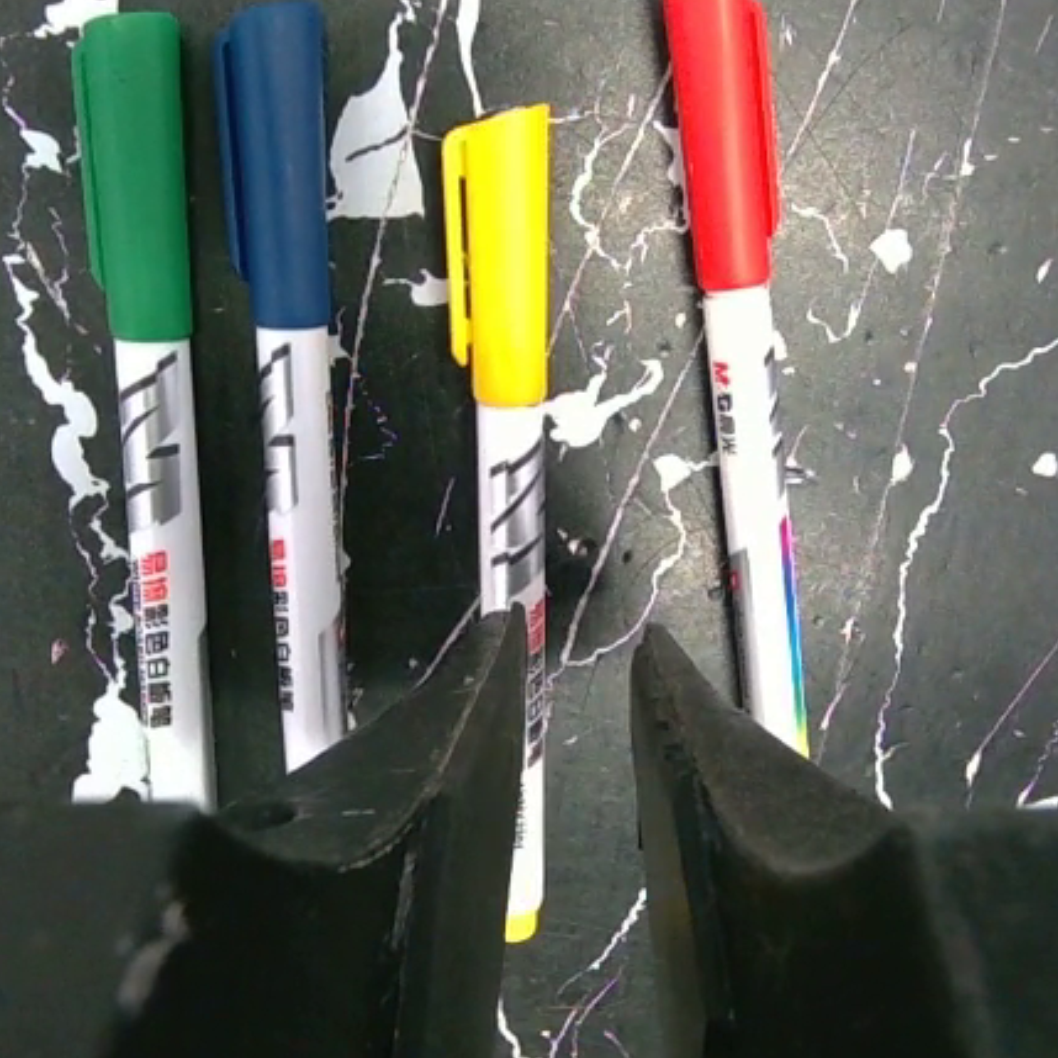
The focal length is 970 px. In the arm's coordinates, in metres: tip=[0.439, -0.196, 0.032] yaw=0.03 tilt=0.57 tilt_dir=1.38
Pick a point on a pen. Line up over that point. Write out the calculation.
Pen: pixel (129, 55)
Spot straight below the gripper: (563, 594)
Offset right in the image ≈ -0.057 m
Offset up in the image ≈ 0.082 m
Image right, in the arm's axes = (cos(yaw), sin(yaw)) = (cos(0.03), sin(0.03)) = (1.000, 0.030)
Image up, in the arm's axes = (-sin(yaw), cos(yaw)) = (-0.030, 1.000)
Move = offset right × image right + offset up × image up = -0.057 × (1.000, 0.030) + 0.082 × (-0.030, 1.000) = (-0.059, 0.080) m
New position = tip + move = (0.439, -0.196) + (-0.059, 0.080) = (0.380, -0.116) m
Distance to move = √((-0.059)² + 0.080²) = 0.099 m
Already lined up (within 0.02 m)? 0.099 ≥ 0.02, so no
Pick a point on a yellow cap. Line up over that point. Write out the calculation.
Yellow cap: pixel (496, 159)
Spot straight below the gripper: (563, 594)
Offset right in the image ≈ -0.011 m
Offset up in the image ≈ 0.069 m
Image right, in the arm's axes = (cos(yaw), sin(yaw)) = (cos(0.03), sin(0.03)) = (1.000, 0.030)
Image up, in the arm's axes = (-sin(yaw), cos(yaw)) = (-0.030, 1.000)
Move = offset right × image right + offset up × image up = -0.011 × (1.000, 0.030) + 0.069 × (-0.030, 1.000) = (-0.013, 0.069) m
New position = tip + move = (0.439, -0.196) + (-0.013, 0.069) = (0.426, -0.127) m
Distance to move = √((-0.013)² + 0.069²) = 0.070 m
Already lined up (within 0.02 m)? 0.070 ≥ 0.02, so no
